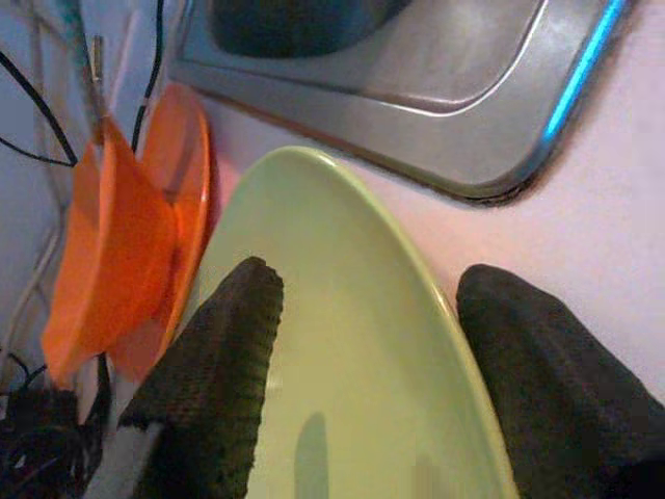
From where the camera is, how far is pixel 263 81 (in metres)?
0.23

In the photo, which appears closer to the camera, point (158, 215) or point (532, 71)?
point (532, 71)

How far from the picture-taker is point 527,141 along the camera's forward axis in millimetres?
104

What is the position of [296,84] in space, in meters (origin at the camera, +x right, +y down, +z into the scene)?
(-0.019, -0.079, 0.198)

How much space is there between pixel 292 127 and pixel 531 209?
121mm

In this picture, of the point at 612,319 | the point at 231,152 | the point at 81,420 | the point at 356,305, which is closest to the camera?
the point at 612,319

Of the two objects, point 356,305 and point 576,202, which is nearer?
point 576,202

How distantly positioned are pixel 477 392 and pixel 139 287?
0.24 metres

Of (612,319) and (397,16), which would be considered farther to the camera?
(397,16)

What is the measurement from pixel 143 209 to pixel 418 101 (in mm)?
198

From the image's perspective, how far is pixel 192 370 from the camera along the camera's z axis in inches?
2.57

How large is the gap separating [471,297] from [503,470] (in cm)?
3.4

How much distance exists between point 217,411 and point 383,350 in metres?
0.07

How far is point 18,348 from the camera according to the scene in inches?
20.04

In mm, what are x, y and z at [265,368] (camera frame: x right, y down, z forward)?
(-15, 25, 88)

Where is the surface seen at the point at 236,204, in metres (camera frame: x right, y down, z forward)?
(-0.049, -0.022, 0.202)

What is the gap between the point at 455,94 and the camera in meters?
0.12

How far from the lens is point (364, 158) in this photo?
14.6 centimetres

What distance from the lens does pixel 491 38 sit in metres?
0.12

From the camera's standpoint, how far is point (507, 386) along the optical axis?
0.08m

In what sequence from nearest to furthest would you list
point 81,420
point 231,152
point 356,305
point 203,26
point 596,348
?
1. point 596,348
2. point 356,305
3. point 231,152
4. point 203,26
5. point 81,420

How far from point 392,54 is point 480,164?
0.210 ft

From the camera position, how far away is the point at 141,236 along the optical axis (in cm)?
26.0
